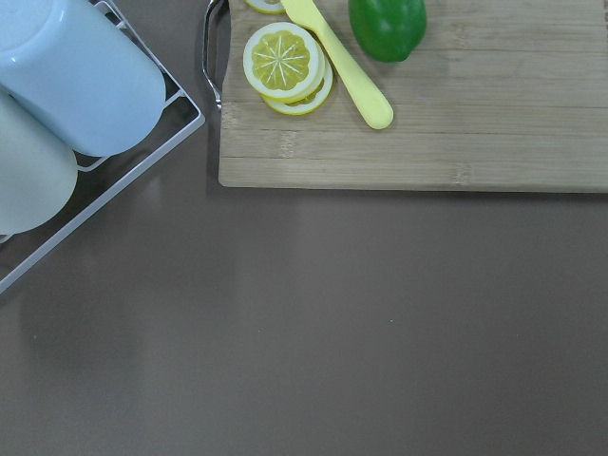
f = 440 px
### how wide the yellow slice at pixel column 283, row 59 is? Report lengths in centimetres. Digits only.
6.2

